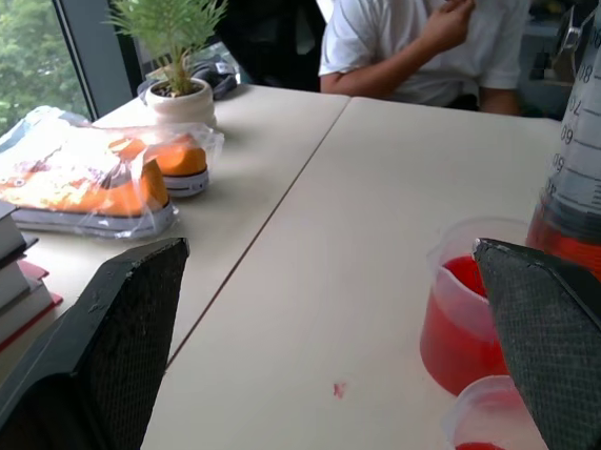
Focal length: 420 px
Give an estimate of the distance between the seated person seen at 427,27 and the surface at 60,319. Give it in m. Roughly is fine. 1.00 m
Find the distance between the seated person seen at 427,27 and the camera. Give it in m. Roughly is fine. 0.90 m
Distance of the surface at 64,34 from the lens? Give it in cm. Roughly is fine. 101 cm
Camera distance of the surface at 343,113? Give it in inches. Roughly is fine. 28 in
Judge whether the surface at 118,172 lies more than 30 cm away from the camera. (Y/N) Y
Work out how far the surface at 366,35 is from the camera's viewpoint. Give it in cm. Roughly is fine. 92 cm
